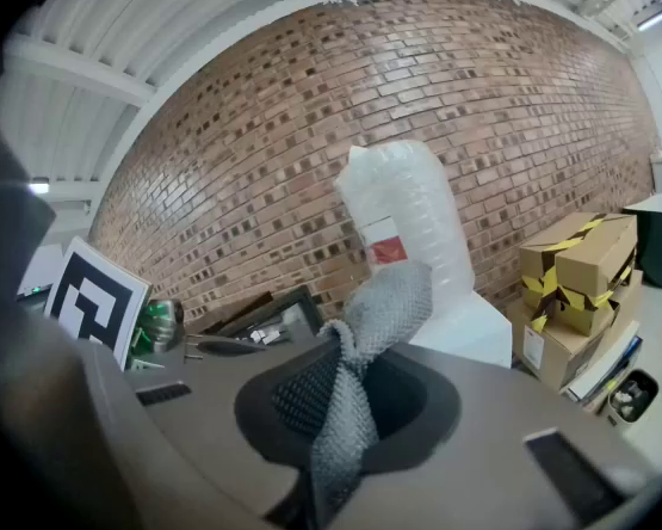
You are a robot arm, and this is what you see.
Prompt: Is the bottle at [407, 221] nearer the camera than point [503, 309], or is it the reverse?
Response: bottle at [407, 221]

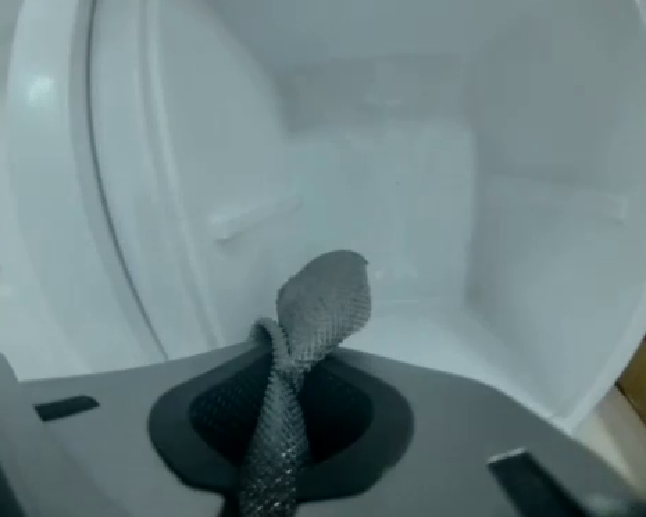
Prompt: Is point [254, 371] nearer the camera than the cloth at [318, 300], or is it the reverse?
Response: point [254, 371]

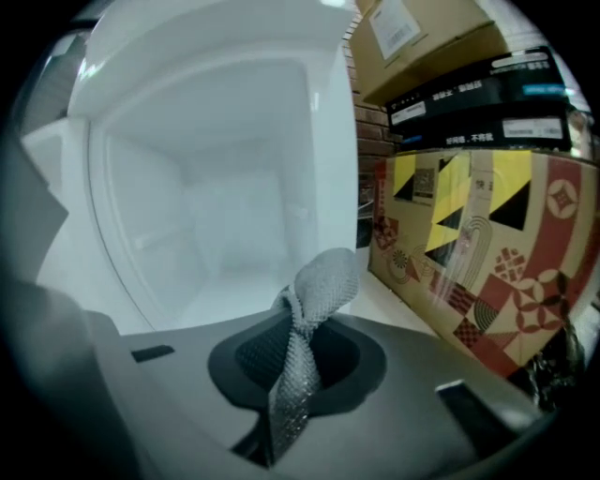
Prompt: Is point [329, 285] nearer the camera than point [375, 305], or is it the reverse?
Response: point [329, 285]

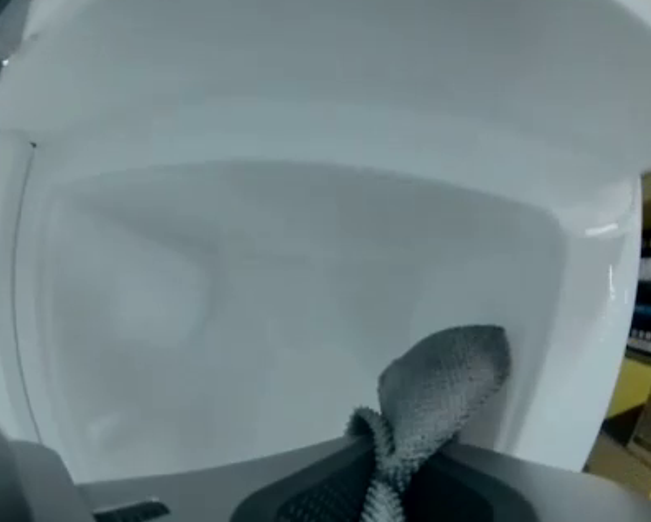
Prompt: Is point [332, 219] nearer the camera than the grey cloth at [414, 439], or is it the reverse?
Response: grey cloth at [414, 439]

